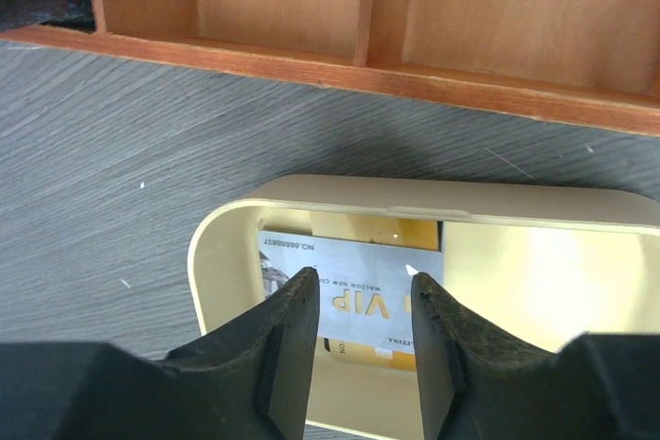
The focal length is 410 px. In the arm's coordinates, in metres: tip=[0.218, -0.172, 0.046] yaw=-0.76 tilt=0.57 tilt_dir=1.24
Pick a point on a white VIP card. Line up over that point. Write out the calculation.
White VIP card: pixel (365, 270)
Going straight down, the gripper lands at: (381, 249)
Offset right in the image ~ -0.007 m
Offset up in the image ~ -0.010 m
Image right, in the arm's axes = (cos(yaw), sin(yaw)) = (cos(-0.76), sin(-0.76)) = (0.725, -0.689)
Image up, in the arm's axes = (-sin(yaw), cos(yaw)) = (0.689, 0.725)
Move = offset right * image right + offset up * image up = -0.007 * (0.725, -0.689) + (-0.010) * (0.689, 0.725) = (-0.012, -0.002) m
Goal = tip + move = (0.218, -0.172) + (-0.012, -0.002) = (0.206, -0.174) m
Length of the move = sqrt((-0.012)**2 + (-0.002)**2) = 0.012 m
Already lined up (within 0.02 m)? 0.012 < 0.02, so yes
